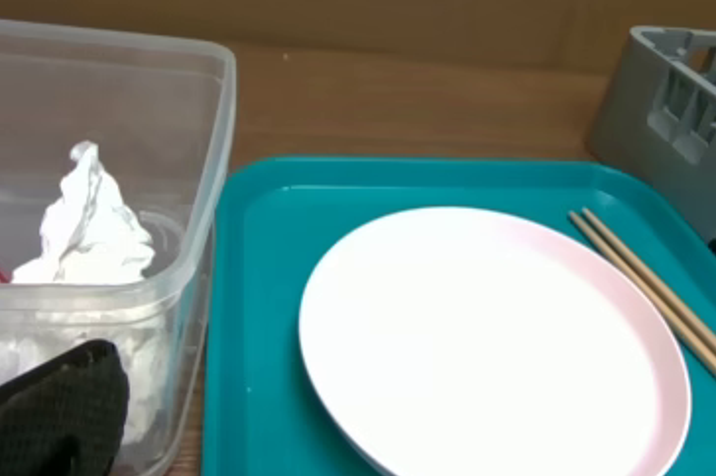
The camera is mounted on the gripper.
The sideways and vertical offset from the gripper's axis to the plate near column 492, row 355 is 0.03m right and 0.16m down.
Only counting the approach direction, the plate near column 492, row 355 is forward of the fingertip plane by 0.17m.
